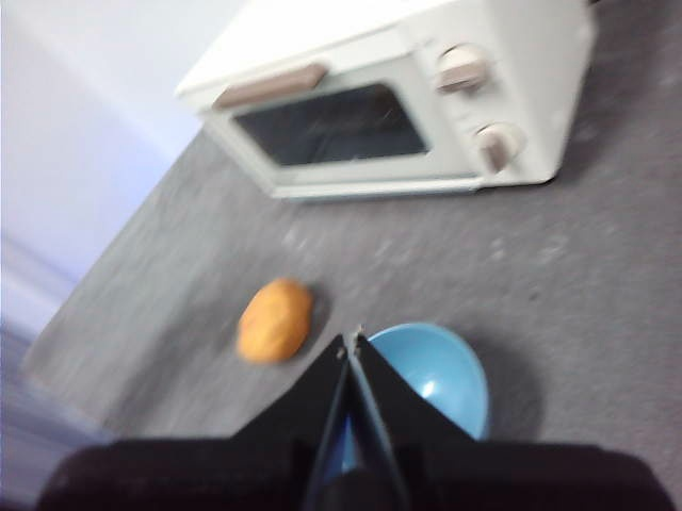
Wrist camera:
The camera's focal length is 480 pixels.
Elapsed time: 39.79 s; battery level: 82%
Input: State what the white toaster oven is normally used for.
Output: Toasting or baking food
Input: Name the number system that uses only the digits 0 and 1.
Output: Binary
Input: Could you figure out which of the potato @ (x=275, y=320) and the bowl @ (x=437, y=373) is farther away?
Output: Between the bowl @ (x=437, y=373) and the potato @ (x=275, y=320), the one that lies farther from the camera is the potato.
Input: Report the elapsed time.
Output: The elapsed time is 39.79 s.
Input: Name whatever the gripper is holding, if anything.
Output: Nothing that can be seen
Input: Next, the distance between the bowl @ (x=437, y=373) and the potato @ (x=275, y=320).
Output: The bowl @ (x=437, y=373) and the potato @ (x=275, y=320) sit about 16.4 centimeters from each other.
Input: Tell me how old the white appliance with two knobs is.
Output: Can't tell from the photo
